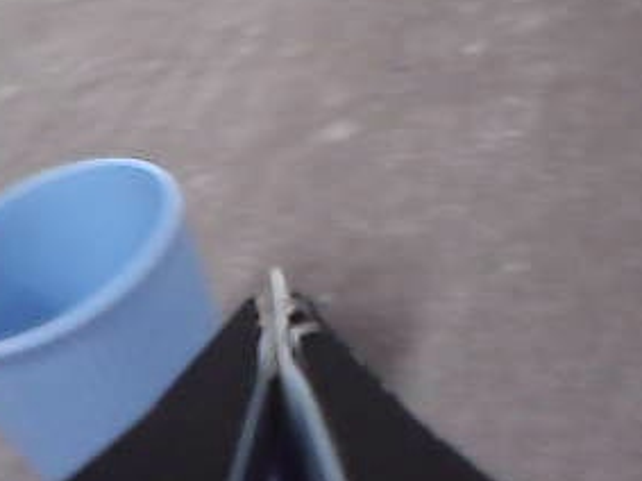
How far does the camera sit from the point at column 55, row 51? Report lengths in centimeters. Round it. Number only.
70

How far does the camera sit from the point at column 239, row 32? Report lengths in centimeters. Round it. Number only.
63

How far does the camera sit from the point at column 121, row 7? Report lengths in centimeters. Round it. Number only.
73

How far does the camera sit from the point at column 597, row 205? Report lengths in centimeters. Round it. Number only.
40

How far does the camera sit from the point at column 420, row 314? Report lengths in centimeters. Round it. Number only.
38

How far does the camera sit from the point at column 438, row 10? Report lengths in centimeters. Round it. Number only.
57

